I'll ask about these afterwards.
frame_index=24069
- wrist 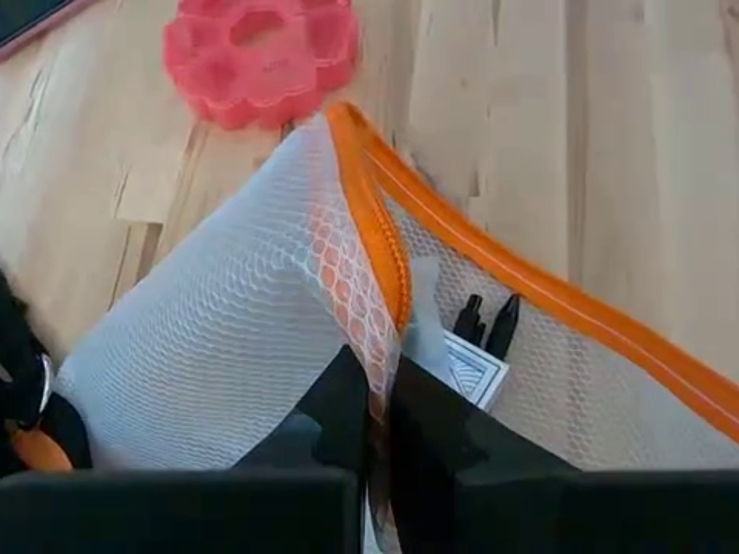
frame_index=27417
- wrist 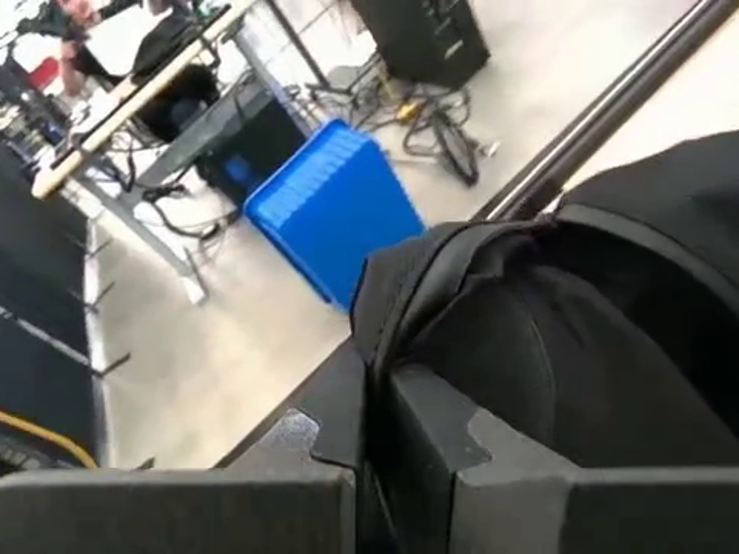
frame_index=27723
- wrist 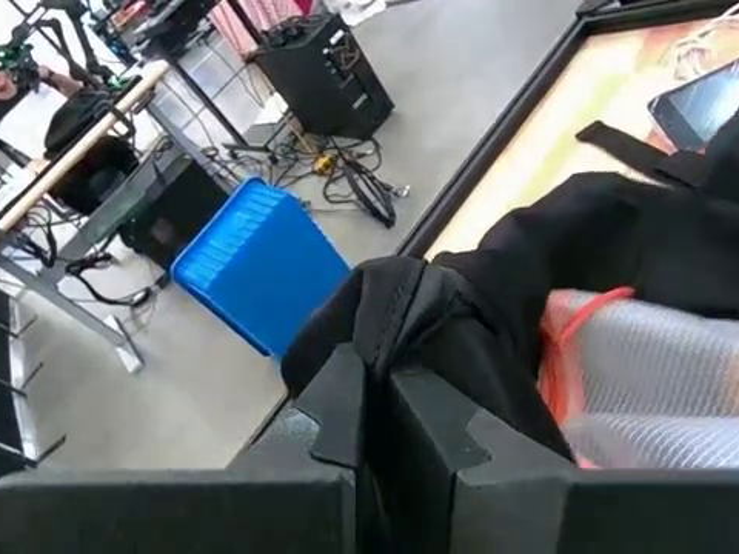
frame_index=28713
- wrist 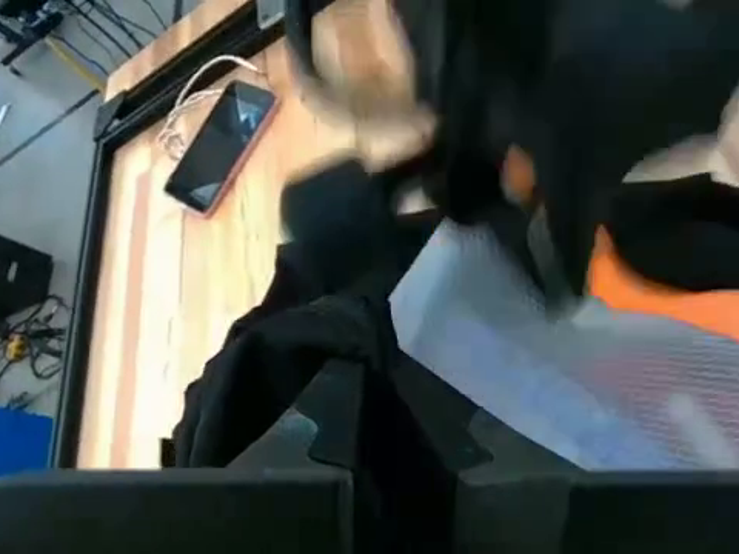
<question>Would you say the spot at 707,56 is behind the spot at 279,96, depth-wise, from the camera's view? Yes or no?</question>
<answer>No</answer>
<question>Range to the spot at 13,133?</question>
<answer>3.117m</answer>
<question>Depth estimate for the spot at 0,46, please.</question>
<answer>3.419m</answer>
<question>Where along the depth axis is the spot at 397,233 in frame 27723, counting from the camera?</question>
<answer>1.960m</answer>
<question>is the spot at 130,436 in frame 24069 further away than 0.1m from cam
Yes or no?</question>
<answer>Yes</answer>
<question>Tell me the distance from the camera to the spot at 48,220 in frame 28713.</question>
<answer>2.436m</answer>
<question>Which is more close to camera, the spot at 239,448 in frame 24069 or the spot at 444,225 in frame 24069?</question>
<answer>The spot at 239,448 in frame 24069</answer>
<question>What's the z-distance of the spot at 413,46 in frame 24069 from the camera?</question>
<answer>0.318m</answer>
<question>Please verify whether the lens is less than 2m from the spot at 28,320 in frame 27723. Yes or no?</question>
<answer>No</answer>
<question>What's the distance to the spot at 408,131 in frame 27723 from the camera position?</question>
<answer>2.384m</answer>
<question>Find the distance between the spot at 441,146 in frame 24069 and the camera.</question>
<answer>0.289m</answer>
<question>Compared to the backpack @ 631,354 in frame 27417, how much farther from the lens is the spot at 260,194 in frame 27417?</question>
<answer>1.436m</answer>
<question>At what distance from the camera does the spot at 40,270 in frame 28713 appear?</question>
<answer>2.237m</answer>
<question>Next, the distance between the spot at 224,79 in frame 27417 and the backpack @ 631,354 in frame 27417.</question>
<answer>2.821m</answer>
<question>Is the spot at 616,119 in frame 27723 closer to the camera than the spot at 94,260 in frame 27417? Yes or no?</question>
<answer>Yes</answer>
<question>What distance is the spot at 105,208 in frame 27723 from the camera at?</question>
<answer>2.416m</answer>
